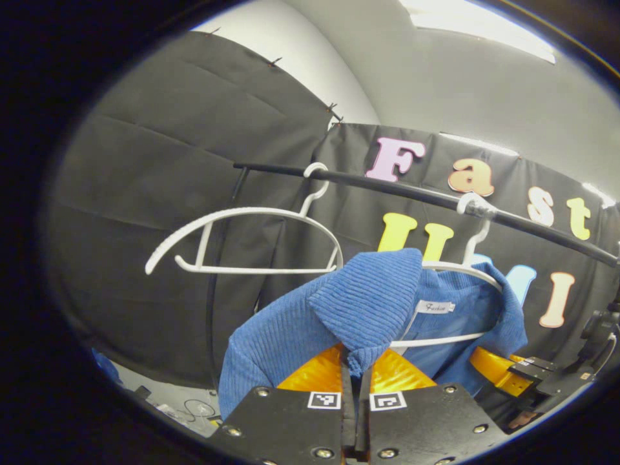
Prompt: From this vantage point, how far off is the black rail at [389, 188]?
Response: 240 mm.

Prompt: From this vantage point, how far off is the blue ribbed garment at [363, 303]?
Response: 126 mm.

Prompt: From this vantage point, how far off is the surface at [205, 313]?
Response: 825 mm.

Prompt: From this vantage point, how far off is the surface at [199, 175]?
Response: 748 mm.

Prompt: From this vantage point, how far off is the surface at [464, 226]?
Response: 716 mm.

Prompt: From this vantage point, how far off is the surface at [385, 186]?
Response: 241 mm.

